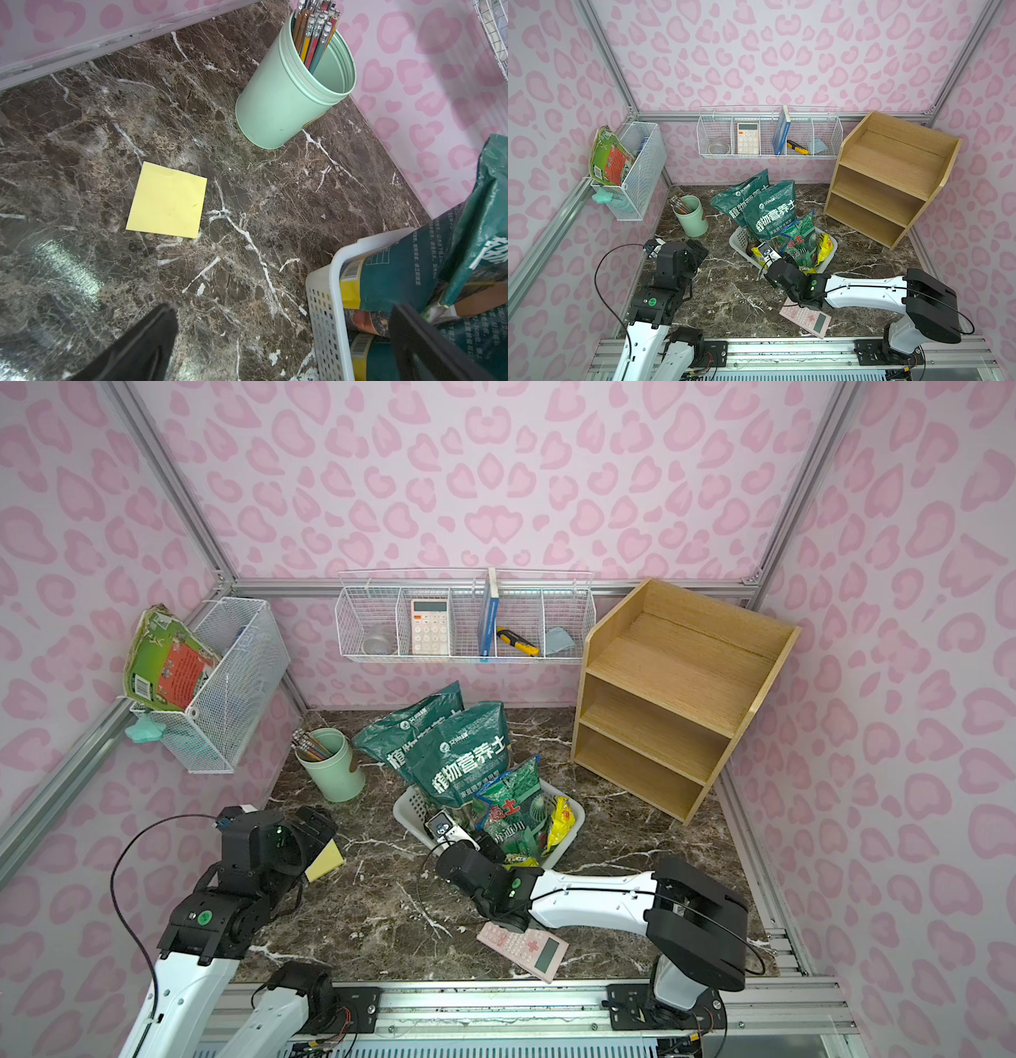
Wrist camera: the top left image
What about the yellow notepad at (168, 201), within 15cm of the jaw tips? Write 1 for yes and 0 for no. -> 0
